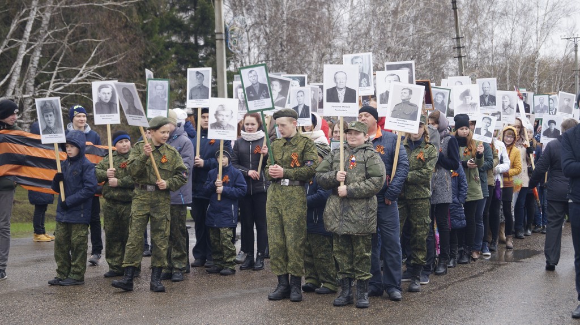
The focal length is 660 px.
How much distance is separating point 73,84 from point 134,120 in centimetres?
1286

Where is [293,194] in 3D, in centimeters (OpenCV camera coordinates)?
(3, 35, 716)

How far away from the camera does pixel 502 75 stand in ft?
147

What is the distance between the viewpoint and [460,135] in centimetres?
940

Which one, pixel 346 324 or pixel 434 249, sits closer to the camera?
pixel 346 324

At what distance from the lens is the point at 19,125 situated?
19.2m

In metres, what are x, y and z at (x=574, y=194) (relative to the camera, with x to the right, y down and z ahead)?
(2.88, 0.32, 6.71)

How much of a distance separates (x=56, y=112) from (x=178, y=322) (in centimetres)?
362

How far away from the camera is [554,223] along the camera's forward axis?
8.66 m

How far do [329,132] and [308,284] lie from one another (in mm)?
4174

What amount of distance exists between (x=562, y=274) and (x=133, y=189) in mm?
5560

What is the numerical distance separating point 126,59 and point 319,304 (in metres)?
15.9

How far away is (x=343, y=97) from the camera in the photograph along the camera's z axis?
7.33 m

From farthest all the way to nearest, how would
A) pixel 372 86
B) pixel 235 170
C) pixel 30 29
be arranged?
1. pixel 30 29
2. pixel 372 86
3. pixel 235 170

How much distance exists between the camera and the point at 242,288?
778 cm

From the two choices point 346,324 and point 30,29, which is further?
point 30,29

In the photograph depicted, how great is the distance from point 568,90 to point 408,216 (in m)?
55.3

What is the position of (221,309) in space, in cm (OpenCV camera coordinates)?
(-69, 148, 666)

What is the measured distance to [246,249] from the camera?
9.30 meters

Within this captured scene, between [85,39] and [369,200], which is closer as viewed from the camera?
[369,200]

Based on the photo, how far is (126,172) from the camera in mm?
8453

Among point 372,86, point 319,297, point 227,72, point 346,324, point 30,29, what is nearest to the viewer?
point 346,324

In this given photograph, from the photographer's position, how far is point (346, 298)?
683cm
